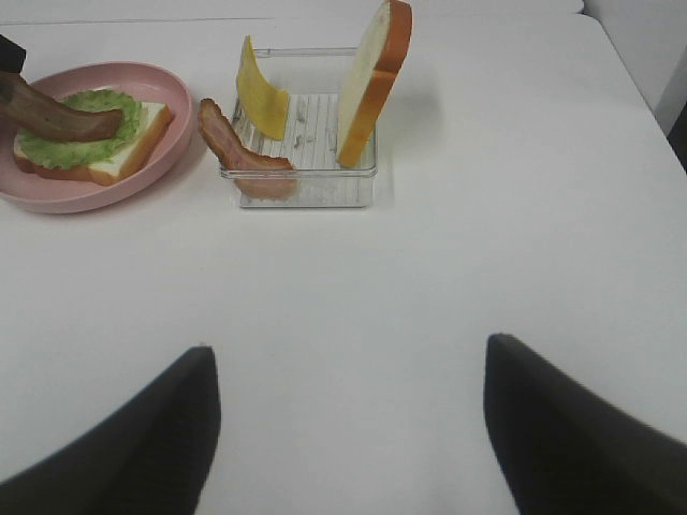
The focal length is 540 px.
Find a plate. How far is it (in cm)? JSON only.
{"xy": [148, 83], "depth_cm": 57.9}
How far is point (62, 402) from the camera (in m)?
0.37
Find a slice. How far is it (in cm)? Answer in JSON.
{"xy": [384, 43], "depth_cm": 40.1}
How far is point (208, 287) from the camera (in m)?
0.42
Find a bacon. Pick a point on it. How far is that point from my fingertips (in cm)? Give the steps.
Where the fingertips would meet: pixel (345, 377), depth ≈ 12.0 cm
Bacon: pixel (220, 136), depth ≈ 44.0 cm
Ahead = object depth − fingertip depth = 44.0 − 12.0 = 32.0 cm
Right of the fingertips ≈ -10.1 cm
Down from the fingertips ≈ -11.4 cm
Total distance = √(ahead² + right² + down²) = √(32.0² + (-10.1)² + (-11.4)²) = 35.4 cm
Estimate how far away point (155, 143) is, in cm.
52.5
